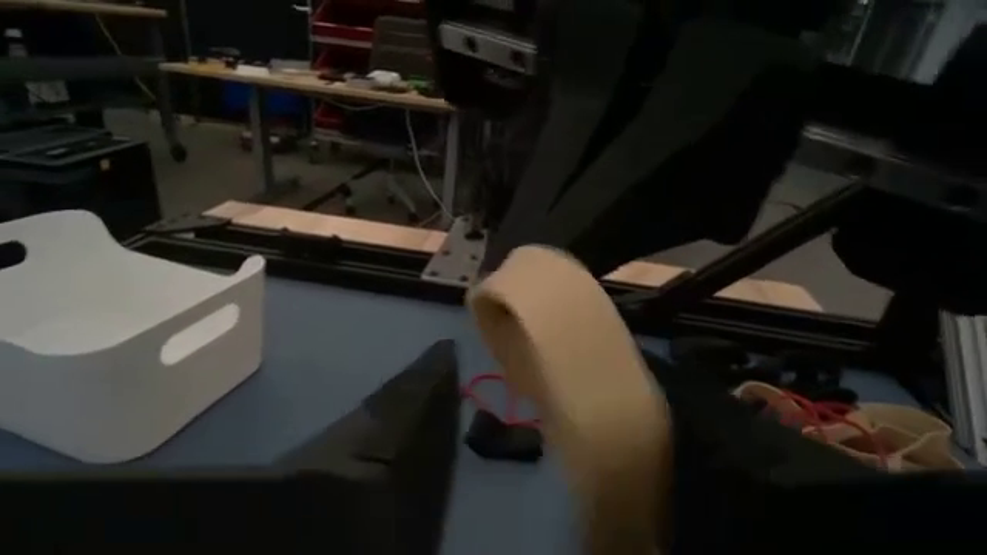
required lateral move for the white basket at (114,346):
Left
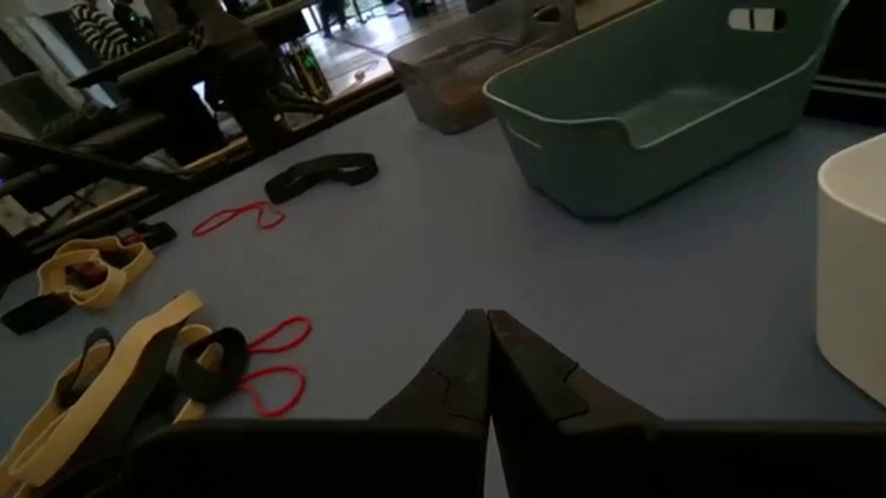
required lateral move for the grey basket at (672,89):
Right
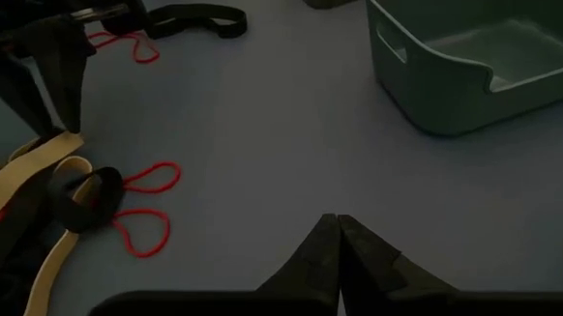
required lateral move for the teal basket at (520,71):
Right
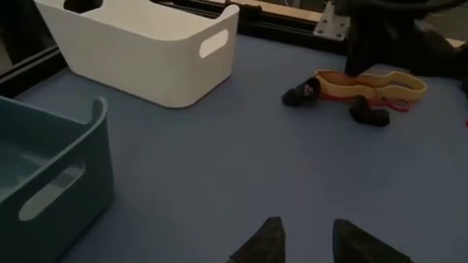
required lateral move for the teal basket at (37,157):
Left
